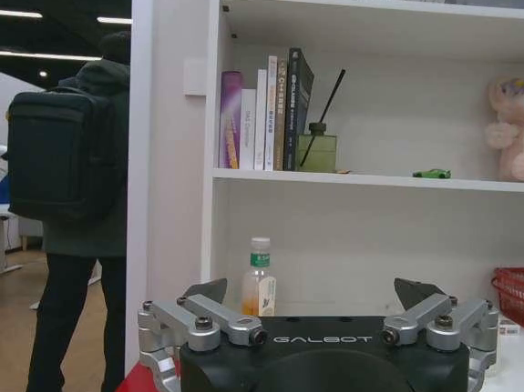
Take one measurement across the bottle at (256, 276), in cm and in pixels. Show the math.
Physical span ≈ 6.1 cm
Opposite edges: (243, 276), (272, 276)
Span in the image = 272 - 243 = 29 px
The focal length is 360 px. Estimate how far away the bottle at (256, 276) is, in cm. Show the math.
Depth = focal length · physical span / span in the image = 360 · 6.1 / 29 = 75.7 cm
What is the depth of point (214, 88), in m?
0.69
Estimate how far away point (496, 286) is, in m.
0.93
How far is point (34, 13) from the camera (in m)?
4.42
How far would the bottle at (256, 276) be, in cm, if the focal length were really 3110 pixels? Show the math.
Depth = focal length · physical span / span in the image = 3110 · 6.1 / 29 = 654.2 cm
